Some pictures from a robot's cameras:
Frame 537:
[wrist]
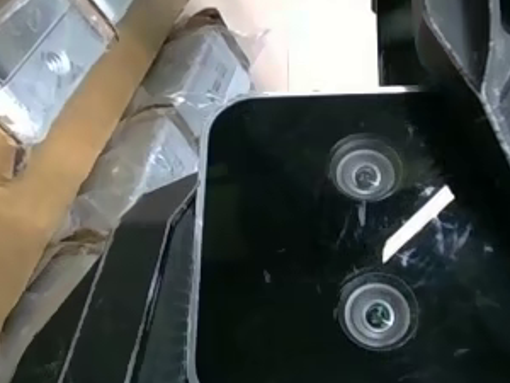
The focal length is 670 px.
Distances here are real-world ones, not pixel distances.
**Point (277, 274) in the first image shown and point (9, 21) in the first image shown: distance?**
102 millimeters.

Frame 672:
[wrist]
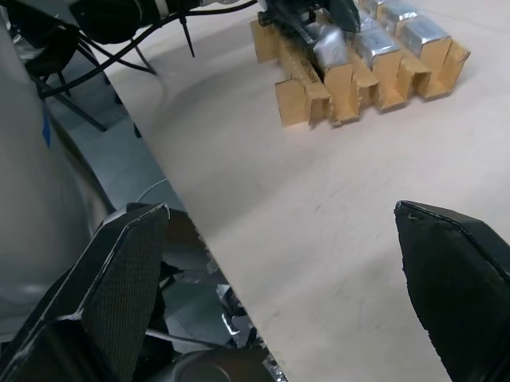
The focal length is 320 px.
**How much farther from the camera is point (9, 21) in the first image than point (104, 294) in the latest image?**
87 millimeters.

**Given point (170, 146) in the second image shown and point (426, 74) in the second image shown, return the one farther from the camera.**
Point (170, 146) in the second image shown.

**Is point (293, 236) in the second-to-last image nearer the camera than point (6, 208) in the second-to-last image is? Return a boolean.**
True

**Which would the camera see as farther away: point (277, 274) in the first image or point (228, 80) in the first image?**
Point (228, 80) in the first image.

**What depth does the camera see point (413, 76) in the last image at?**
272 millimeters.

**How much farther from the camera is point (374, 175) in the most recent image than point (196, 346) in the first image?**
181 millimeters.

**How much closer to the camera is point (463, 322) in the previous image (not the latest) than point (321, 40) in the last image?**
217 millimeters.

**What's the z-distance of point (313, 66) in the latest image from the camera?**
311 millimeters.

